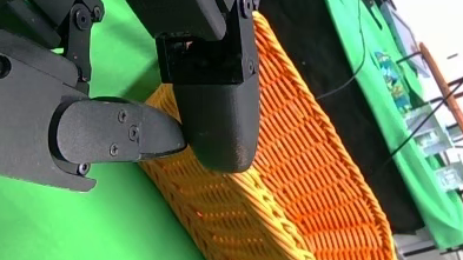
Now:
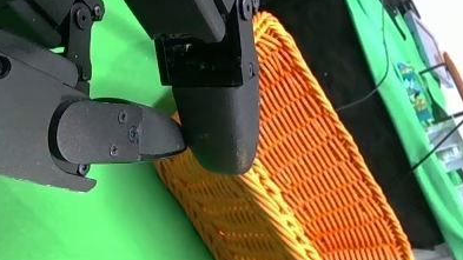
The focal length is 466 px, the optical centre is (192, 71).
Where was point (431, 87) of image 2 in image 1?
[408, 75]
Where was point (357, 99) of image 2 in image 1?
[336, 87]
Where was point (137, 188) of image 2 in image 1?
[111, 170]
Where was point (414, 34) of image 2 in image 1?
[390, 25]
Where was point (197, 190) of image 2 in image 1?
[173, 170]
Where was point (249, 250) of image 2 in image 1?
[226, 228]
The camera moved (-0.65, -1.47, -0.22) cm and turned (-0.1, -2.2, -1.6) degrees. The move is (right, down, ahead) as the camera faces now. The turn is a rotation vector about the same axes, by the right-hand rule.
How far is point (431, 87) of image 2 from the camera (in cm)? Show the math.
In image 1: (408, 75)
Lens distortion: small
Corrected for the turn = (408, 75) rotated by (0.1, 2.2, 1.6) degrees = (430, 81)
Parallax in y = 81 - 87 = -6 px, too small to triangulate
Depth by eye ≈ 125.0 cm
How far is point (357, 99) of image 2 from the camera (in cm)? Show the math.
In image 1: (336, 87)
Lens distortion: small
Corrected for the turn = (336, 87) rotated by (0.1, 2.2, 1.6) degrees = (355, 91)
Parallax in y = 91 - 99 = -8 px, too small to triangulate
Depth by eye ≈ 85.6 cm
